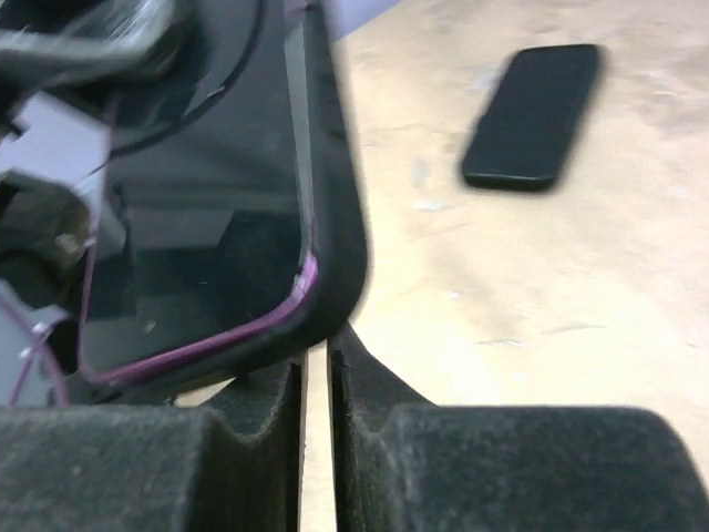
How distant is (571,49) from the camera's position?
0.405m

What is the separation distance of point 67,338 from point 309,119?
45.2 centimetres

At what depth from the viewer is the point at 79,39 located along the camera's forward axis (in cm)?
13.3

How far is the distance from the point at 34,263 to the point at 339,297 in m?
0.359

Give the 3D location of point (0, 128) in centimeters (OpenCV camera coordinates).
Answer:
(-19.3, -7.5, 24.8)

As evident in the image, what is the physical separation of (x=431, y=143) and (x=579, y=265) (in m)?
0.173

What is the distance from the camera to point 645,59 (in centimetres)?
38.5

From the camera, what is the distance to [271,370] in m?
0.095

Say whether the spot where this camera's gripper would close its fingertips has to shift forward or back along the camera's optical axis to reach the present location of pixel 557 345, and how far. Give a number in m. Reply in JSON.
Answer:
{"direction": "forward", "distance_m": 0.135}

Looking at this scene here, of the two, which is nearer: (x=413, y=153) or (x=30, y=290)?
(x=30, y=290)

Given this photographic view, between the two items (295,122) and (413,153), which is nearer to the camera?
(295,122)

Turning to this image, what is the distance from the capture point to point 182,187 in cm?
9.7

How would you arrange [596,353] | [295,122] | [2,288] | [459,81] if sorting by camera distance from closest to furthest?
1. [295,122]
2. [596,353]
3. [459,81]
4. [2,288]

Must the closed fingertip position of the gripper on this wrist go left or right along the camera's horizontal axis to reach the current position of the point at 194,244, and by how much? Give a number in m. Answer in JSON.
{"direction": "left", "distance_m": 0.019}

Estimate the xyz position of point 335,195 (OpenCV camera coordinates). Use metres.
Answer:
(-0.003, -0.011, 0.075)

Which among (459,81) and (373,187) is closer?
(373,187)

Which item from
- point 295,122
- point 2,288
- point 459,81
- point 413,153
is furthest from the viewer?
point 2,288

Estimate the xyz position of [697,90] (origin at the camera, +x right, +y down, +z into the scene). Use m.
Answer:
(0.238, -0.122, 0.350)

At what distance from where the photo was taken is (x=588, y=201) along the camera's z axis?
13.04 inches

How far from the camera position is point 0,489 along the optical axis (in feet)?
0.097

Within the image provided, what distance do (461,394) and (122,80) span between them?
0.786ft

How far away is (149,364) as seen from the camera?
0.291 ft

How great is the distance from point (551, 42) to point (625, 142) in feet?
0.480

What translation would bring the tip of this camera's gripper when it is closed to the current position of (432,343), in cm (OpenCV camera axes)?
(6.2, 3.2, 16.6)

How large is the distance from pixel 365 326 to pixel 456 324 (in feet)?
0.211

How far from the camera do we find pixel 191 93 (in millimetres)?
107

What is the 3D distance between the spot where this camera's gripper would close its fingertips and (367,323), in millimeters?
196
